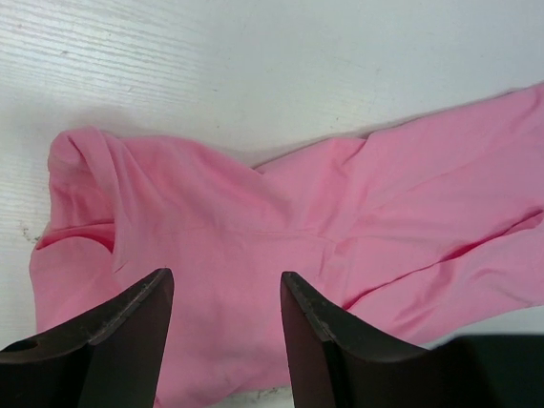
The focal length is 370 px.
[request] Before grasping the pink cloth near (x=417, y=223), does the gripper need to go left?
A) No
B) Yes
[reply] A
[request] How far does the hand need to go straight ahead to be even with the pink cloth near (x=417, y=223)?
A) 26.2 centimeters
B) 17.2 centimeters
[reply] B
